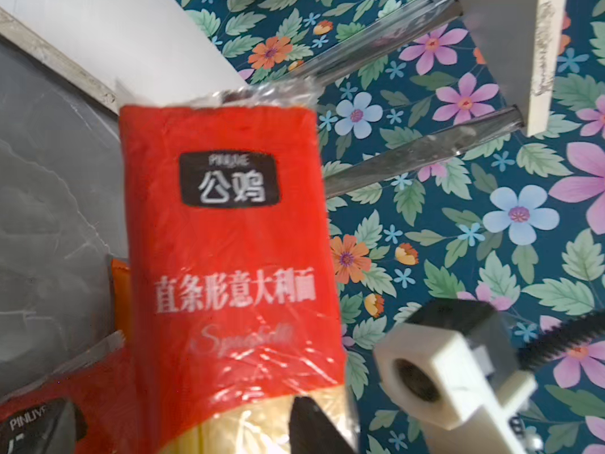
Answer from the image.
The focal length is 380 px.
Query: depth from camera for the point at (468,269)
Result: 77 centimetres
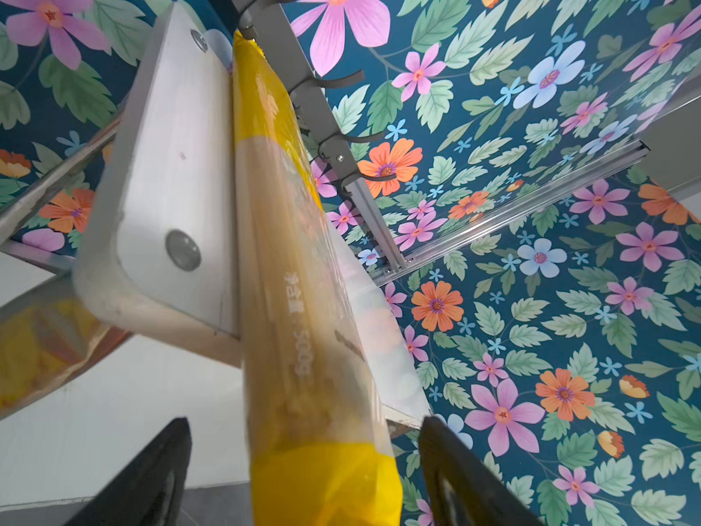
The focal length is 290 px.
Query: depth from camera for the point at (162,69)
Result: 11 centimetres
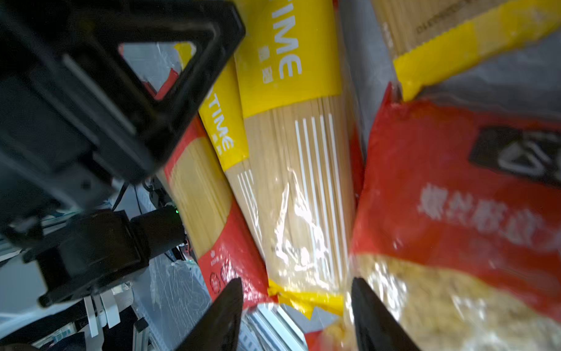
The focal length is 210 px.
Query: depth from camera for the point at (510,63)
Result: 11 centimetres
